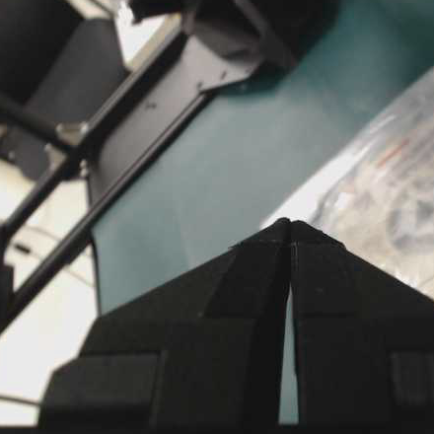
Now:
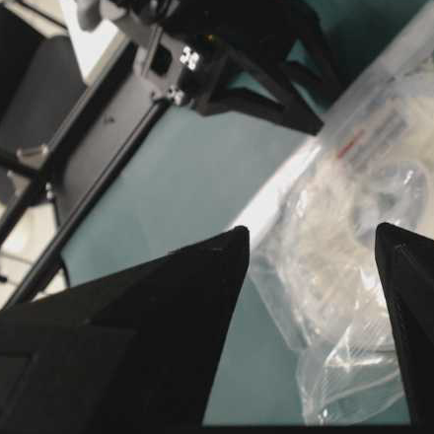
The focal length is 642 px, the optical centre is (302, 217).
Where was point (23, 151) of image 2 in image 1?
[63, 126]
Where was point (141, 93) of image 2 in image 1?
[187, 82]
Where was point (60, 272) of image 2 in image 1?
[88, 249]
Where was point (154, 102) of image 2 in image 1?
[200, 92]
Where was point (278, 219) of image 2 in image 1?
[316, 216]
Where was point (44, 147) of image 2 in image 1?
[84, 125]
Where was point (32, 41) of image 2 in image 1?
[72, 20]
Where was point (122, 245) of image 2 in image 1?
[155, 226]
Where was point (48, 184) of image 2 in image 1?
[84, 162]
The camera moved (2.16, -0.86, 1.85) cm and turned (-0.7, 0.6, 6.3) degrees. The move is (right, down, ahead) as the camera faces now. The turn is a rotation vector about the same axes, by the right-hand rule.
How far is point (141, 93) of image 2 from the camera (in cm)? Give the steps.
Match in image 1: (187, 82)
Lens distortion: small
Without the rotation = (187, 82) rotated by (0.7, -0.6, -6.3) degrees = (165, 87)
Disparity in x = 165 - 141 = 24 px
Pixels from centre = 165 - 302 = -137 px
Depth = (focal length * move right - pixels from centre * move ahead) / disparity = (642 * 2.16 - (-137) * 1.85) / 24 = (1386.72 - (-253.45)) / 24 = 1640.17 / 24 = 68.3 cm
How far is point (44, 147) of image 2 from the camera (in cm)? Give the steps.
Match in image 1: (84, 125)
Lens distortion: small
Without the rotation = (84, 125) rotated by (0.7, -0.6, -6.3) degrees = (67, 142)
Disparity in x = 67 - 44 = 23 px
Pixels from centre = 67 - 302 = -235 px
Depth = (focal length * move right - pixels from centre * move ahead) / disparity = (642 * 2.16 - (-235) * 1.85) / 23 = (1386.72 - (-434.75)) / 23 = 1821.47 / 23 = 79.2 cm
